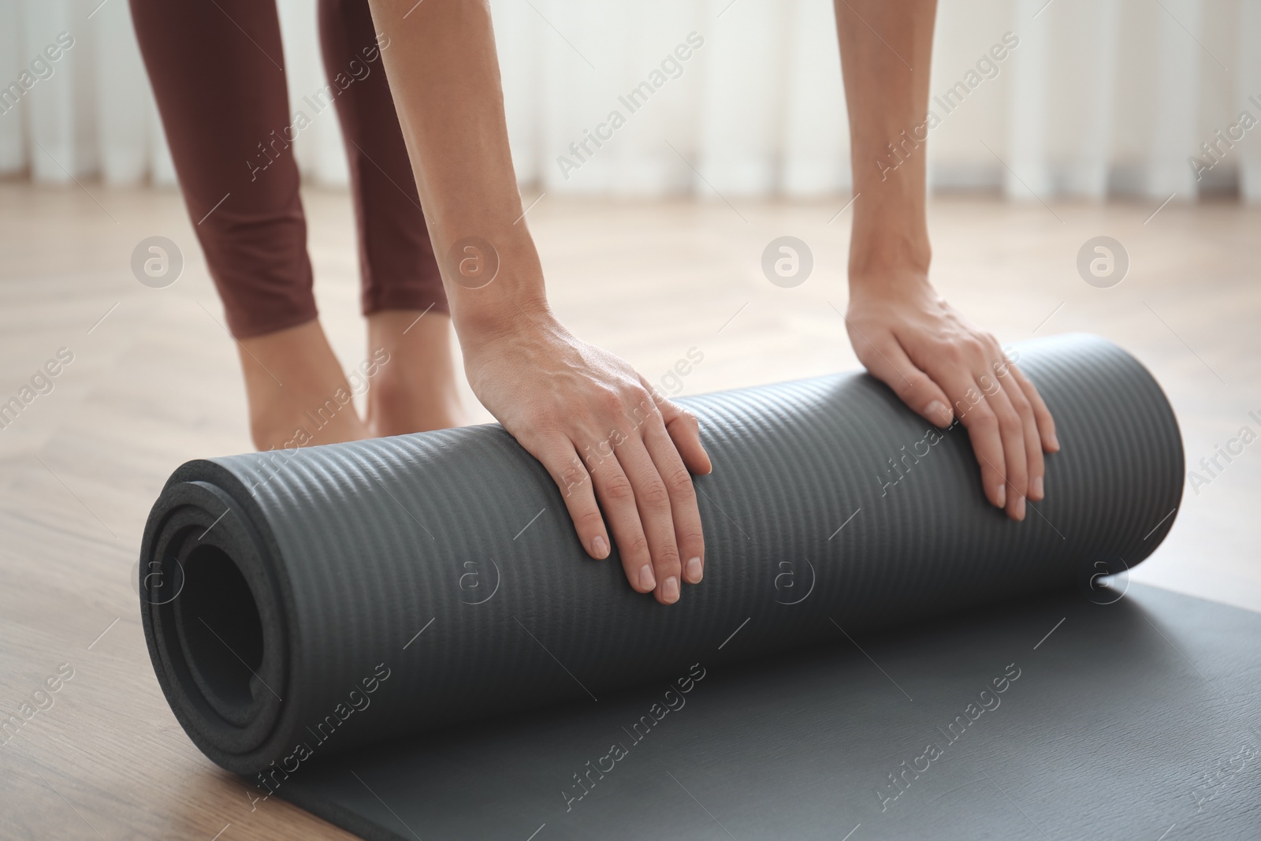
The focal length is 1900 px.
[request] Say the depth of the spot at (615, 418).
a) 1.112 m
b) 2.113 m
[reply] a
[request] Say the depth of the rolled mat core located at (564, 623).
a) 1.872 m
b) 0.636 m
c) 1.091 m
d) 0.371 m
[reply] c
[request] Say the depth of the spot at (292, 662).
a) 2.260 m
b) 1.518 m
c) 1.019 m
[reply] c
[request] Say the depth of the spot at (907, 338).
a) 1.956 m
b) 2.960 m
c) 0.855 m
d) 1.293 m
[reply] d
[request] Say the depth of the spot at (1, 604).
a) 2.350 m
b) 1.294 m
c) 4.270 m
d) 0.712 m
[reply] b
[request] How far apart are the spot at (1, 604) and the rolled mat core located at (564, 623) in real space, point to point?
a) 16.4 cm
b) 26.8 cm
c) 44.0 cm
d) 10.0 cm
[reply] c
